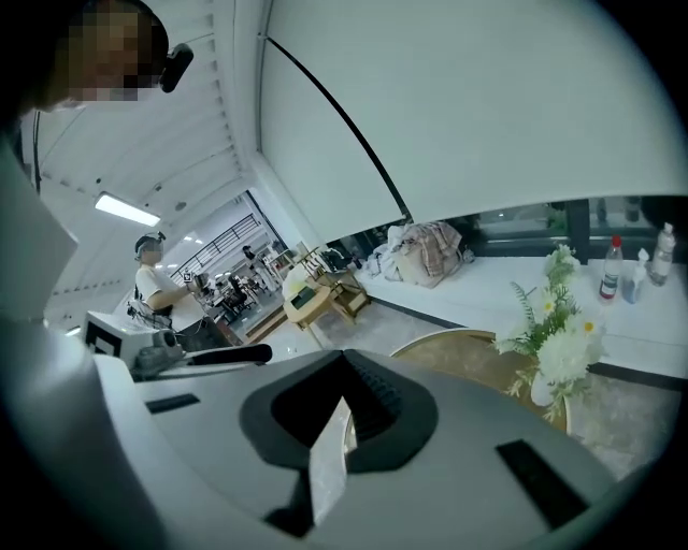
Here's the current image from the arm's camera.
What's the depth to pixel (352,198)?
approx. 4.1 ft

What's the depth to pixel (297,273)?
approx. 10.3 ft

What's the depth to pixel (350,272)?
approx. 5.7 ft

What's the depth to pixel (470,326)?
approx. 2.5 ft

